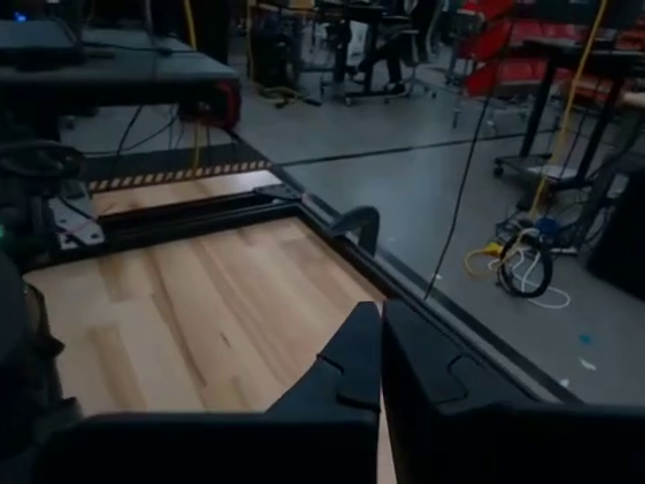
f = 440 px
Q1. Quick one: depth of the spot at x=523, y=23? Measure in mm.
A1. 3535

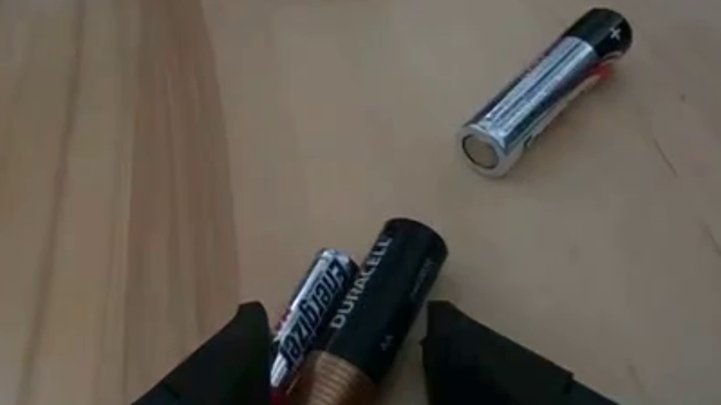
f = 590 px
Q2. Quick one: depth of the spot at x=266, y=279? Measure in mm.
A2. 128

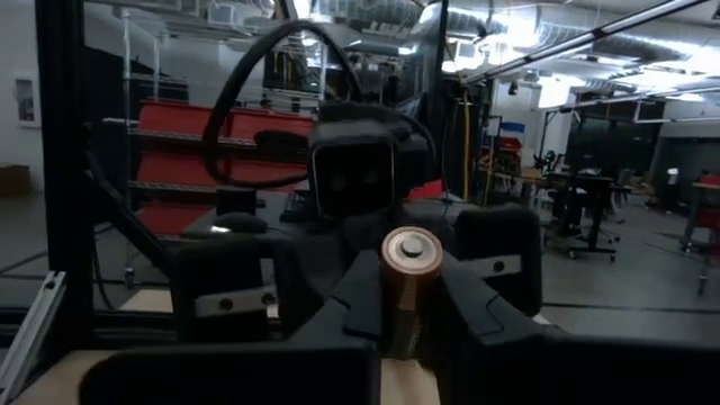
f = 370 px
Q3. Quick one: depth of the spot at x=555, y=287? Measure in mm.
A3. 3230

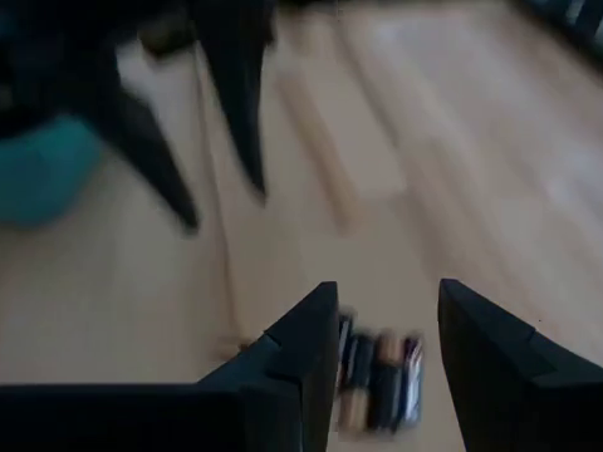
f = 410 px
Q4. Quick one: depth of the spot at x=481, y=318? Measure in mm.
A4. 77

